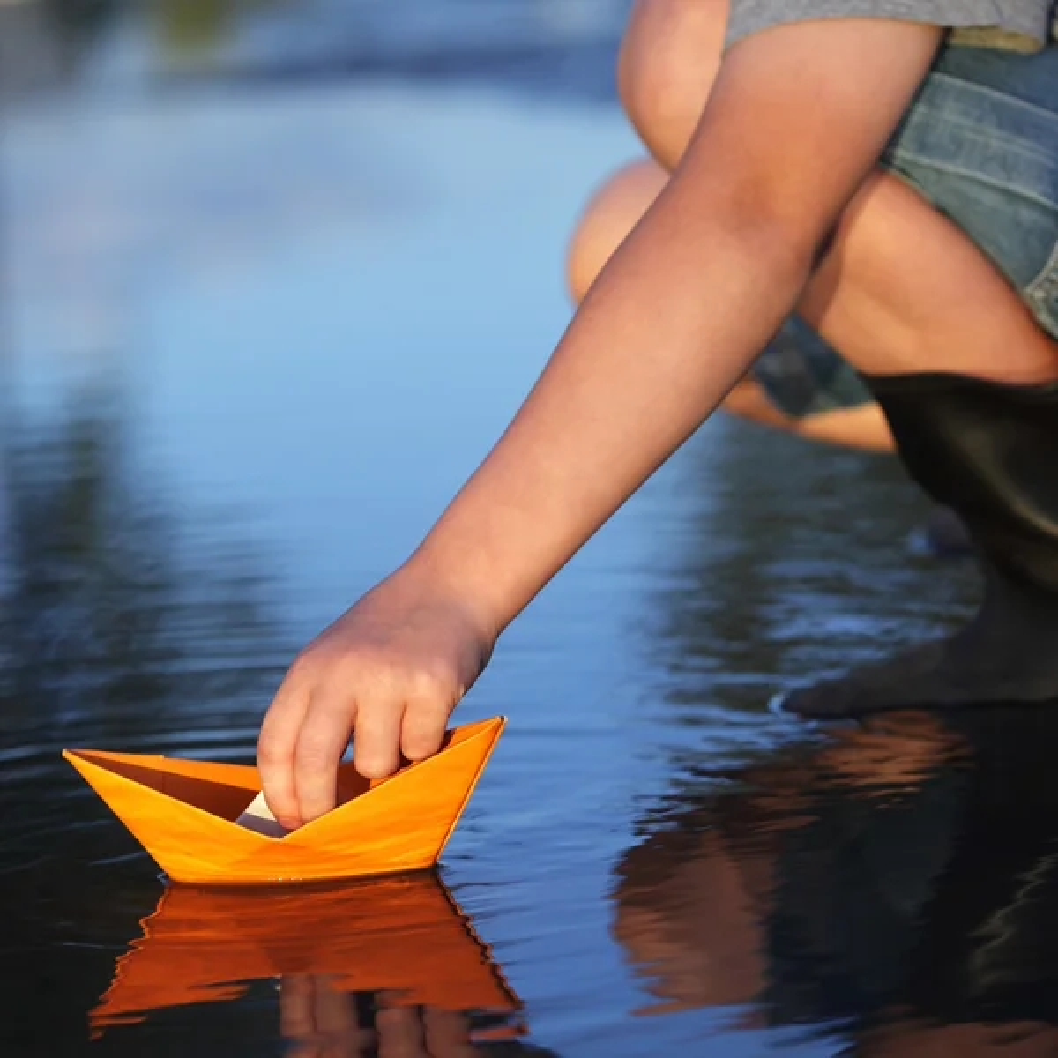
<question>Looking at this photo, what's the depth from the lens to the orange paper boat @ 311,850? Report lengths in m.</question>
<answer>1.60</answer>
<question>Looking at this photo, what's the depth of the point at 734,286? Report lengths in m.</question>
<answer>1.61</answer>
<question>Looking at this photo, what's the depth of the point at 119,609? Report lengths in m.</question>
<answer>2.27</answer>
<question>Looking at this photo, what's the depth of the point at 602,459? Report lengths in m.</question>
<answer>1.58</answer>
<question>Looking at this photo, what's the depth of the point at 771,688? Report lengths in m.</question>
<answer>1.97</answer>
